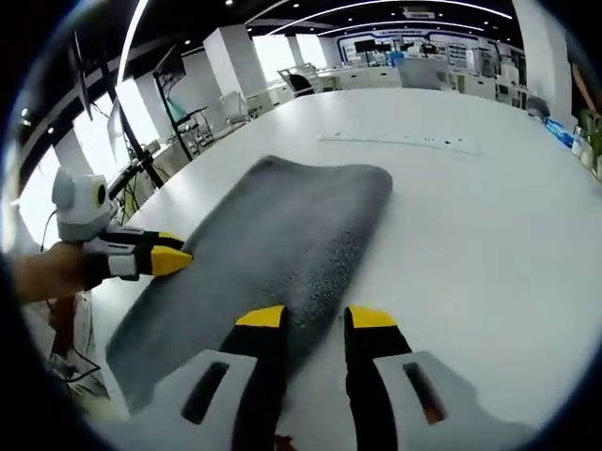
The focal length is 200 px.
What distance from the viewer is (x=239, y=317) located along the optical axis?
4.76 inches

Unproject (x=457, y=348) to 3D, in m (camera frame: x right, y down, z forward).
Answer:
(0.092, 0.080, 0.078)

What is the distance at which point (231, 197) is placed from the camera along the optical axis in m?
0.223

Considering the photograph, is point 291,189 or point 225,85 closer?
point 291,189

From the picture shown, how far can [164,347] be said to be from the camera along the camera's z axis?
0.109 meters

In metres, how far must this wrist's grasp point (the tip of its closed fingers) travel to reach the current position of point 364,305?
0.026

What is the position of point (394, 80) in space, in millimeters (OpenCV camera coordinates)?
(954, -1588, 1703)

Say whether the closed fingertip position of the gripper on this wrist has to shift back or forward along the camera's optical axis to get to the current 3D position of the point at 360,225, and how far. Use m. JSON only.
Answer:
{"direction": "forward", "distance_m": 0.025}

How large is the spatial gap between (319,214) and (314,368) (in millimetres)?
122

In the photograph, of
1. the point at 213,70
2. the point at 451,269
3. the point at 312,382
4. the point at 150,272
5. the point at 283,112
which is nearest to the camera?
the point at 312,382

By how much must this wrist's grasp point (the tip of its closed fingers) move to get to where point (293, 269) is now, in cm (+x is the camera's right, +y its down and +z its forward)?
(-2.4, -2.1, 1.0)

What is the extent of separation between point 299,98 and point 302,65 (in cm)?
193.3

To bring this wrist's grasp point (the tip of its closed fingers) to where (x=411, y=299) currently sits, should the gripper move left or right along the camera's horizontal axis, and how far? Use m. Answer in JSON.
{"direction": "right", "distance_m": 0.057}

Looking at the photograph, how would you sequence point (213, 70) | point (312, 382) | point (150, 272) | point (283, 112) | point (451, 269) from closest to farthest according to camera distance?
point (312, 382) → point (451, 269) → point (150, 272) → point (283, 112) → point (213, 70)

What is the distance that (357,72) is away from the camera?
6.388 ft

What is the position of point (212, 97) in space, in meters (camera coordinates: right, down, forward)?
(-2.318, -2.893, 3.614)

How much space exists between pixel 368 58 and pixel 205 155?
5668mm

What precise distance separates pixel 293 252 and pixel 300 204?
0.056 metres

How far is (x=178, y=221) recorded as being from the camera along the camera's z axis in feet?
0.926

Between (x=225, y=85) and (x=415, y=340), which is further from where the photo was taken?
(x=225, y=85)

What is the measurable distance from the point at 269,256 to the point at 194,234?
105mm

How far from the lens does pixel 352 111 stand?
1.498ft

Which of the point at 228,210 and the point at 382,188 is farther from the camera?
the point at 228,210

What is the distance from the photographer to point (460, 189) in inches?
6.75

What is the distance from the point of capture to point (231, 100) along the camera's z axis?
2621mm

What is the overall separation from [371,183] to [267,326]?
14.8cm

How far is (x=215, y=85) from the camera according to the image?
3569mm
